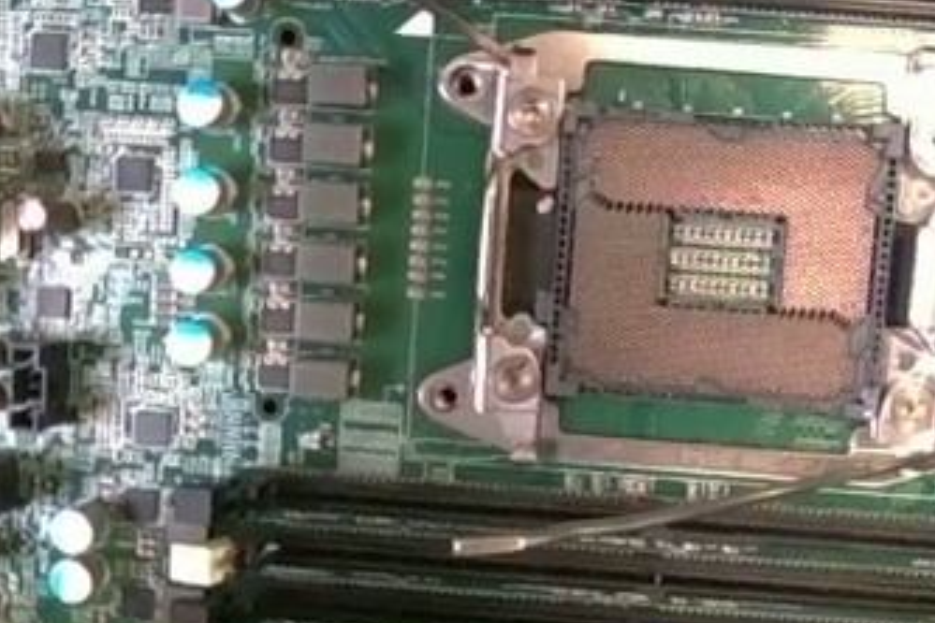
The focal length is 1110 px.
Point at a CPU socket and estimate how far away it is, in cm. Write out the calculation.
Position in the image: (787, 265)
Edges: (709, 469), (739, 47)
Span in pixels = sqrt((739 - 709)^2 + (469 - 47)^2) = 423 px
Real span ≈ 7.6 cm
Distance = focal length * real span / span in pixels = 1110 * 7.6 / 423 = 19.9 cm
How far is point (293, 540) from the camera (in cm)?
20.1
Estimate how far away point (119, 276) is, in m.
0.20
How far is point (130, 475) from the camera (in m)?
0.21
